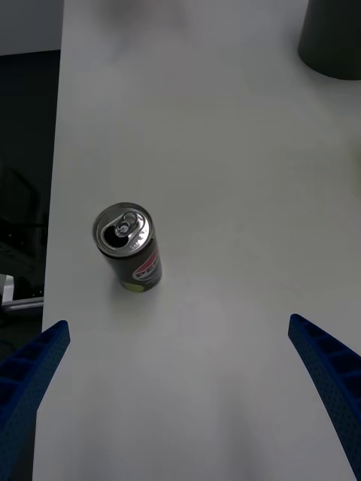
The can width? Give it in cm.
4.4 centimeters
